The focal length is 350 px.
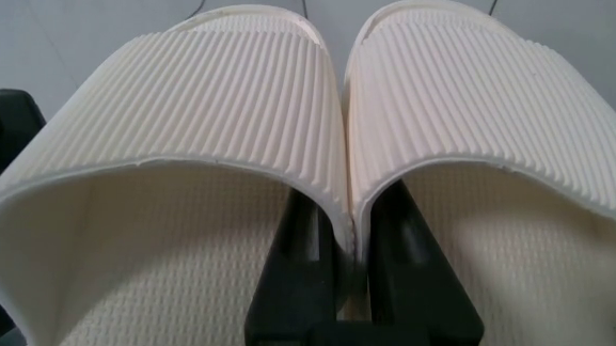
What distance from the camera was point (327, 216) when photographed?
8.9cm

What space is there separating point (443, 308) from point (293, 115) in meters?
0.064

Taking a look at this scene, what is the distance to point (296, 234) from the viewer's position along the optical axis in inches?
3.43

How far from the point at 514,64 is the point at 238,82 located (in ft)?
0.321

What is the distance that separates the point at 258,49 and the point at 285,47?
0.035ft

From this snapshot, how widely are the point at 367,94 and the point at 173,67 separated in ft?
0.223

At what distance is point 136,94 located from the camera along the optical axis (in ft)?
0.360

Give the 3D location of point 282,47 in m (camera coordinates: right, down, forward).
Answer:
(-0.010, -0.048, 0.133)

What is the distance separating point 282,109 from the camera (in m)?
0.104

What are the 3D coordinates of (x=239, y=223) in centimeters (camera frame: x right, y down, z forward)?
(-2.4, 1.8, 12.2)

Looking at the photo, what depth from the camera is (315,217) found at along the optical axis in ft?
0.294

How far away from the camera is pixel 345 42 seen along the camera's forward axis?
503 millimetres

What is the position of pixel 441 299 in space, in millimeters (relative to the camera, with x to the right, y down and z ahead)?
(26, 25, 68)

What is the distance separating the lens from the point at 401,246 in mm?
82

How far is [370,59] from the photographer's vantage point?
13.8 cm

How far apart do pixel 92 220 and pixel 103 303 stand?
0.028 meters

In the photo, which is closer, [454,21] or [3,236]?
[3,236]

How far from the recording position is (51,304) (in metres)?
0.116

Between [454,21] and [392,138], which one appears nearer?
[392,138]

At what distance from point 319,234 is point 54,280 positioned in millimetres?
93
